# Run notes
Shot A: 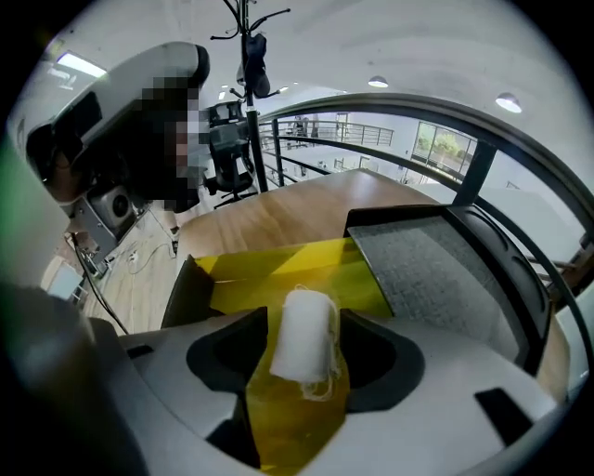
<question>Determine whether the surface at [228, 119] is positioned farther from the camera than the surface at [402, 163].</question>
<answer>Yes</answer>
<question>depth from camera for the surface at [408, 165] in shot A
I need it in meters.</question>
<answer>About 0.460 m</answer>
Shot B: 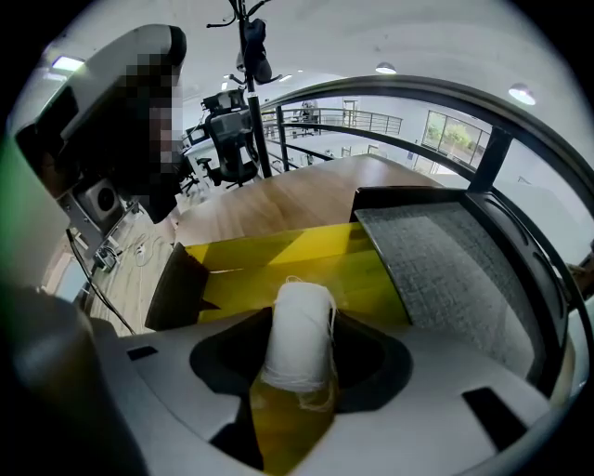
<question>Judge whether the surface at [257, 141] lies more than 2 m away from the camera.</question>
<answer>No</answer>
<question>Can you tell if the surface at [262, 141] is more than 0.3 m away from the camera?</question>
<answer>Yes</answer>
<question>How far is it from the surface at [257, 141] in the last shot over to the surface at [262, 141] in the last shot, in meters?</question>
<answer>About 0.026 m</answer>
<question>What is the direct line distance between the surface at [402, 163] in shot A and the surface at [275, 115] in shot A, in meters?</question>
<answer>About 1.197 m</answer>
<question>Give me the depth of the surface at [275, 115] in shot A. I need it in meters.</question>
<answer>About 1.036 m</answer>
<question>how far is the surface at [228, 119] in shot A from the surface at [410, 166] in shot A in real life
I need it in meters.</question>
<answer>About 1.596 m</answer>
